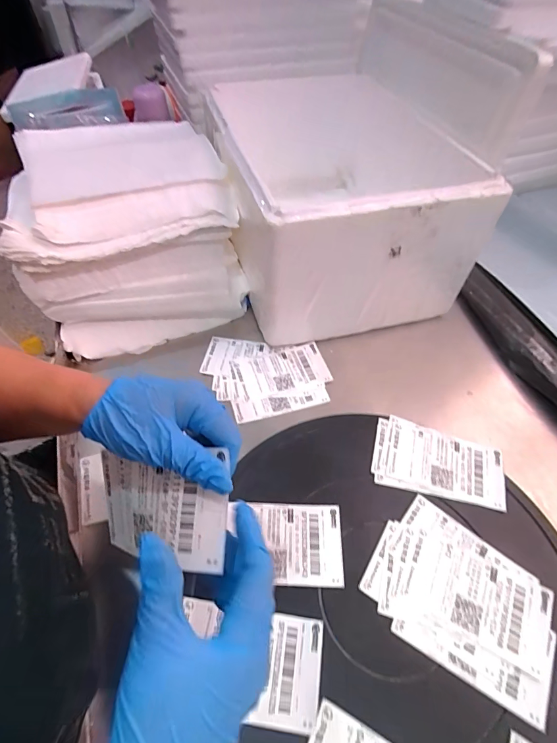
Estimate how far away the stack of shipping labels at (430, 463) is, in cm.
44.5
